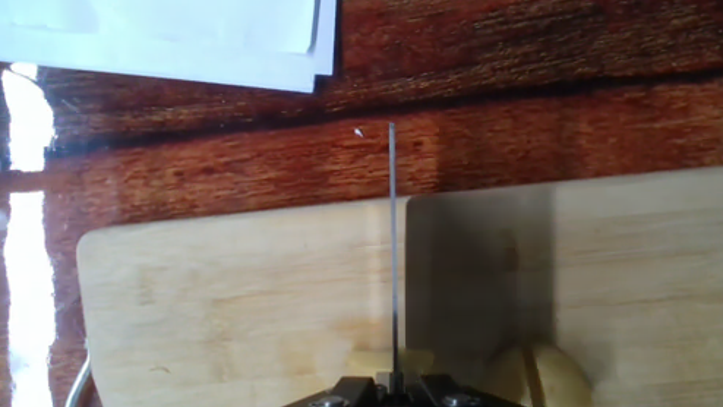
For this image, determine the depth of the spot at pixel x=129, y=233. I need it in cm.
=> 32.1 cm
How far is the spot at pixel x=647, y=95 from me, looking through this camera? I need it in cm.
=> 31.1 cm
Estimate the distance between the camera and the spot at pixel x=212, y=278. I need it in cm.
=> 31.7 cm
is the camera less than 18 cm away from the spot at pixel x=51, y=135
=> no
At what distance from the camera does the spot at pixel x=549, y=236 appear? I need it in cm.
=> 30.2 cm
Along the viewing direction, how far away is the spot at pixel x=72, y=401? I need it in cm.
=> 34.2 cm
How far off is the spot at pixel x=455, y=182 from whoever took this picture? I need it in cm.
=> 32.2 cm
